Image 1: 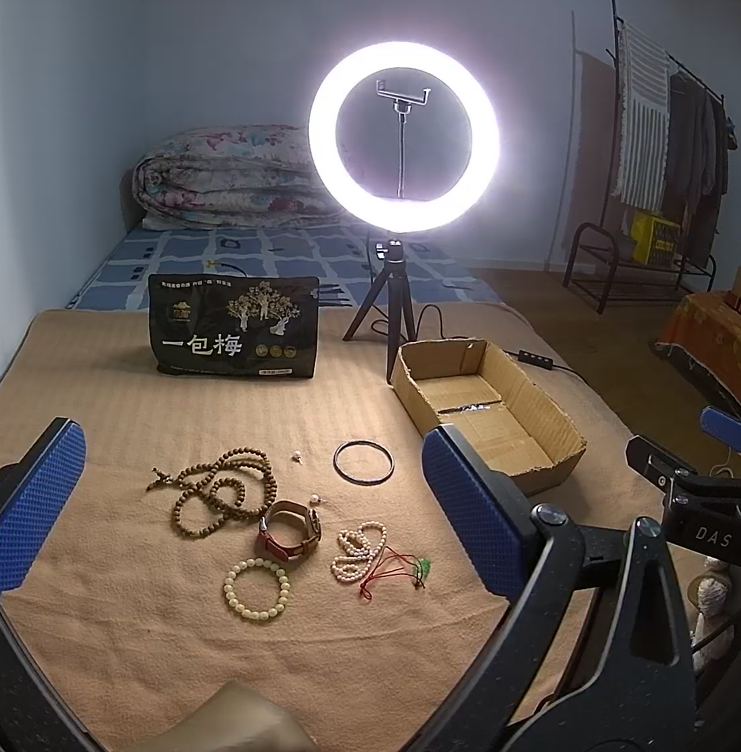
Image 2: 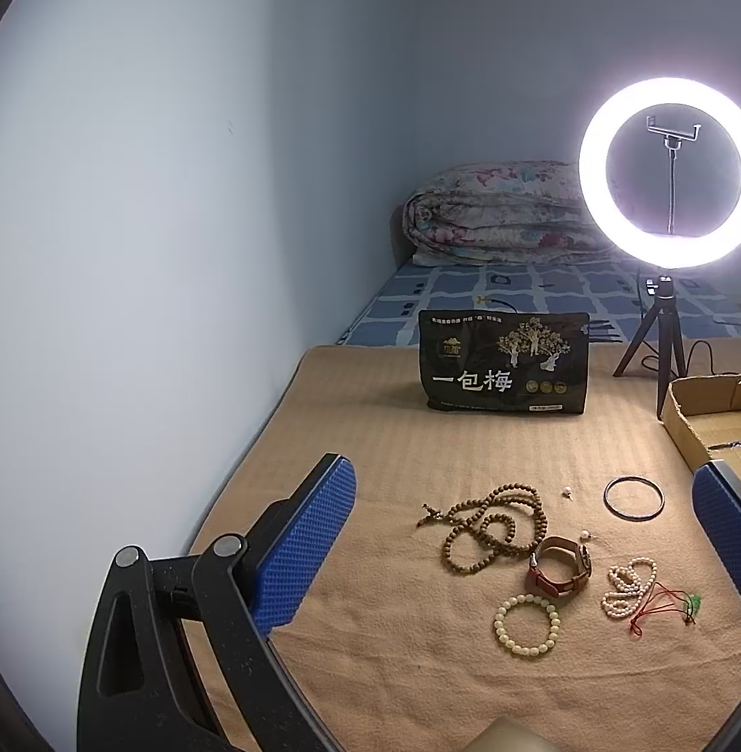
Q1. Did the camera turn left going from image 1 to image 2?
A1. Yes

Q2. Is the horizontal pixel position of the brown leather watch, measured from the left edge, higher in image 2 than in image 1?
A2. Yes

